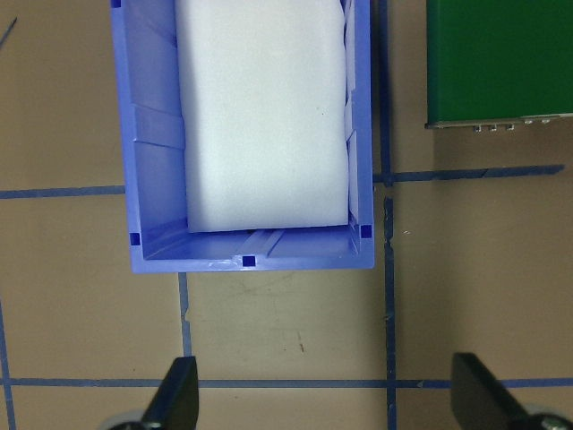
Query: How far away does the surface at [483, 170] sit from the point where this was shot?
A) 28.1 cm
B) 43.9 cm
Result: B
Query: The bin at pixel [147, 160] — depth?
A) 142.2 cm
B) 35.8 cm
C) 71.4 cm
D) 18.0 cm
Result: B
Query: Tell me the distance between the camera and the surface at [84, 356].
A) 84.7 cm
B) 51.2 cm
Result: B
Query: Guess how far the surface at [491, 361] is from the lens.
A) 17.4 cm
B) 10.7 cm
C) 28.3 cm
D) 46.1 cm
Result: D
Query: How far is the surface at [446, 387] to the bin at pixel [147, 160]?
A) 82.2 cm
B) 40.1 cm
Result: B
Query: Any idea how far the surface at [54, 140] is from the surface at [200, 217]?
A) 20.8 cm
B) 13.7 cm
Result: A
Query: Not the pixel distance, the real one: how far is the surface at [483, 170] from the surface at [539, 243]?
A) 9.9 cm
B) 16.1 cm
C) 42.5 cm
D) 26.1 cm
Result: A
